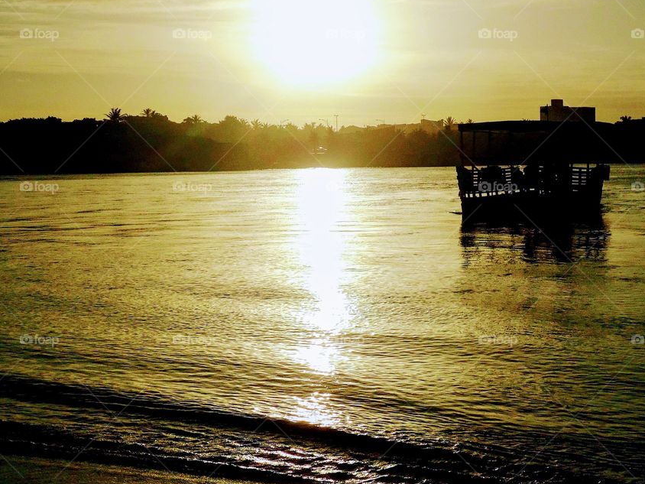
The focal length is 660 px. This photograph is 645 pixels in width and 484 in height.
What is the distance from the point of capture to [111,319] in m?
13.0

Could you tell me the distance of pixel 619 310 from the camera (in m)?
13.2

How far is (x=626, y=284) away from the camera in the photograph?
16.1 m

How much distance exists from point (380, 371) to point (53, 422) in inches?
167

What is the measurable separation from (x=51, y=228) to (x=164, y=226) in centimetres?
586

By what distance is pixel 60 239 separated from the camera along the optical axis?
28.8m

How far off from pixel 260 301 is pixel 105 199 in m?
50.5

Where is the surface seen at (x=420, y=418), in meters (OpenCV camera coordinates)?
(1.10, 1.98, 7.44)

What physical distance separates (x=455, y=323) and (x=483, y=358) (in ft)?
7.54

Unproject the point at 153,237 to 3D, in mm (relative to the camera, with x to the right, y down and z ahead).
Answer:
(-7356, -201, 29025)

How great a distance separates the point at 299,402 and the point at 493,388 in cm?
250

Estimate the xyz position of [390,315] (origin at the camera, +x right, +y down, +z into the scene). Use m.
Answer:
(1.32, 1.43, 12.93)

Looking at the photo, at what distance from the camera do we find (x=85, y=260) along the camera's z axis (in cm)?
2209

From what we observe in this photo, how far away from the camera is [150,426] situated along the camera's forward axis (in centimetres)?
726

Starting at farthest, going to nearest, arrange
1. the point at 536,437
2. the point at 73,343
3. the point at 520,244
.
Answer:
the point at 520,244
the point at 73,343
the point at 536,437

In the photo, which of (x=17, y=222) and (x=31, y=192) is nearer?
(x=17, y=222)

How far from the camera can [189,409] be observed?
25.6 ft

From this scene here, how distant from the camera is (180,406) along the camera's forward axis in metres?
7.90

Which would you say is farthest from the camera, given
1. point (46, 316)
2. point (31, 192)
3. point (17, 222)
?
point (31, 192)

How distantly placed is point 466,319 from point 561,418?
5044 millimetres

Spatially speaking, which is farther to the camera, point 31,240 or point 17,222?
point 17,222

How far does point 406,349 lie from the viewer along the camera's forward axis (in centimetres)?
1038

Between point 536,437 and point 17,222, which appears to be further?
point 17,222
